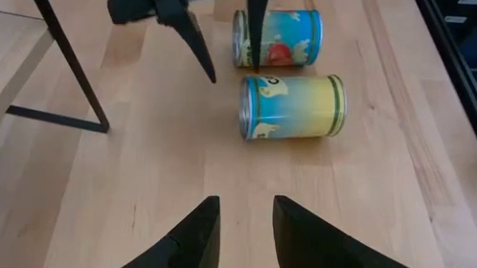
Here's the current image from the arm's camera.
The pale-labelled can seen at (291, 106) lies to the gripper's right.
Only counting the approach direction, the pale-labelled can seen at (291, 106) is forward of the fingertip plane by 21cm.
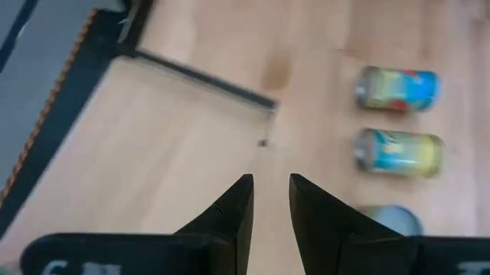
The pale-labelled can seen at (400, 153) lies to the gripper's right.
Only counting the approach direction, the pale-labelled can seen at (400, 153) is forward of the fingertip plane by 23cm.
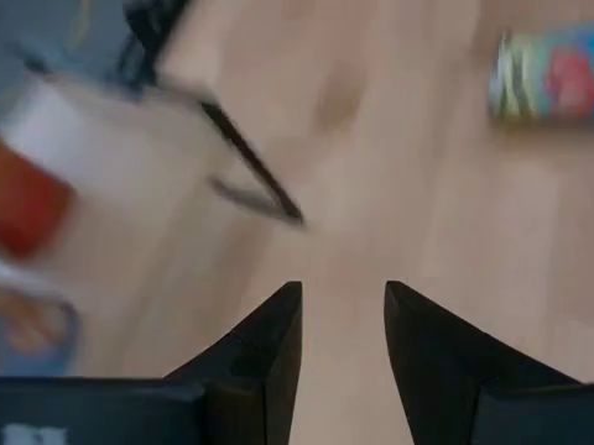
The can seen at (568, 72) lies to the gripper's right.
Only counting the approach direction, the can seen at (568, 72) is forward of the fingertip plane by 22cm.
